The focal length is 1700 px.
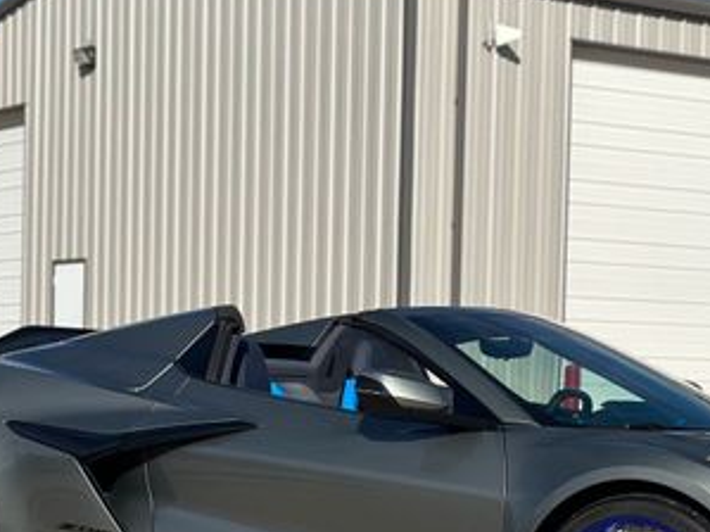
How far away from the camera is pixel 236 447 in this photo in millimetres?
5193

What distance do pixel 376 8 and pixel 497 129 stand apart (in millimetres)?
1740

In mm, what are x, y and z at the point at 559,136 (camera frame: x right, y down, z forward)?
(2163, -1370, 17998)

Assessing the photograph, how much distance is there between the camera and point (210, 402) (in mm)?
5360

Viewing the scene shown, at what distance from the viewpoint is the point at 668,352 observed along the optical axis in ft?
62.3

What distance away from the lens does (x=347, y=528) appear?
4.91m

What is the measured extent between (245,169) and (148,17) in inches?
101

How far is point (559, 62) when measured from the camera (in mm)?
18022

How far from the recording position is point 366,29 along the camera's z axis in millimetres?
17490

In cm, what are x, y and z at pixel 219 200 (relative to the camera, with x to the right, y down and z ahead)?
(-147, -71, 1871)

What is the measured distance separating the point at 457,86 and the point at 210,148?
306cm

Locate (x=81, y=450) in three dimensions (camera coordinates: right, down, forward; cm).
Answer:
(-86, 58, 541)

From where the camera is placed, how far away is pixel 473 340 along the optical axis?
524 centimetres

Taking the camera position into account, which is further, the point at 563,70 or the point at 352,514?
the point at 563,70

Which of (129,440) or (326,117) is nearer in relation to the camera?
(129,440)

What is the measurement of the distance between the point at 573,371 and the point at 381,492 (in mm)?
771

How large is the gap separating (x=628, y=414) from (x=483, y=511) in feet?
2.03

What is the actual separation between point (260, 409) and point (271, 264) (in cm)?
1282

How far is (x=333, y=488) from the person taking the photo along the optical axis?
4952mm

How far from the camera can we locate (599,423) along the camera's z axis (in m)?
4.96

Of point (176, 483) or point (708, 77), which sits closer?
point (176, 483)
